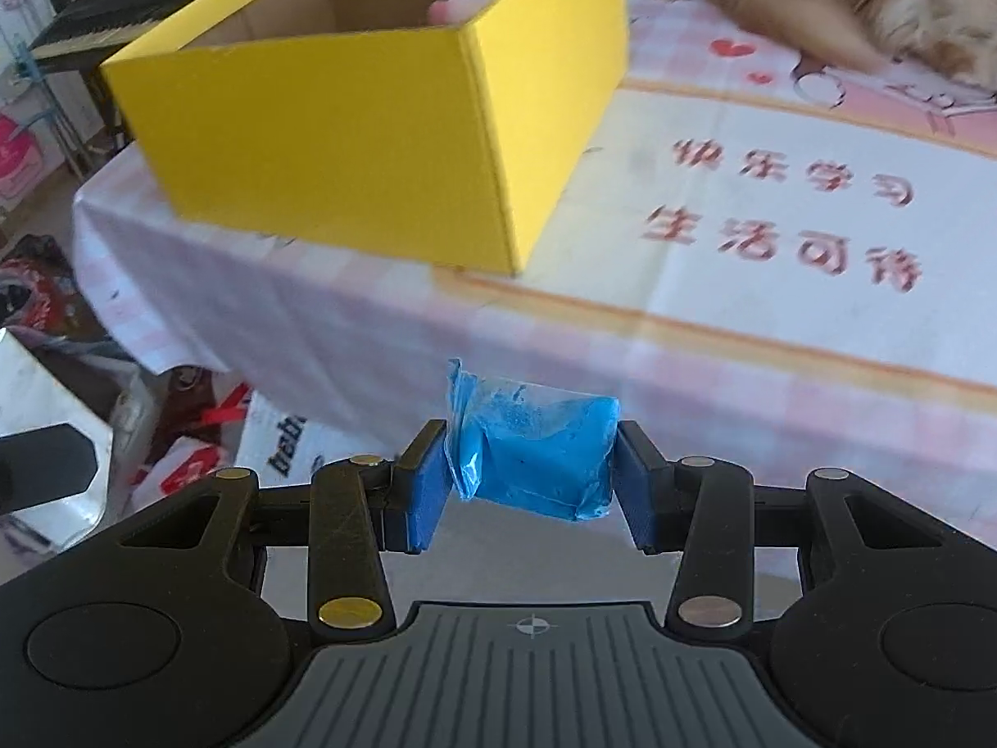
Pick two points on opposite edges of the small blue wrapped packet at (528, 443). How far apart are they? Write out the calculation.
Physical span ≈ 2.9 cm
Opposite edges: (515, 509), (541, 385)
Apparent span = √((541 − 515)² + (509 − 385)²) = 127 px
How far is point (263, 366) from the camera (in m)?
0.43
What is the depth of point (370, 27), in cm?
43.8
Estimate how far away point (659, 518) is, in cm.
9.3
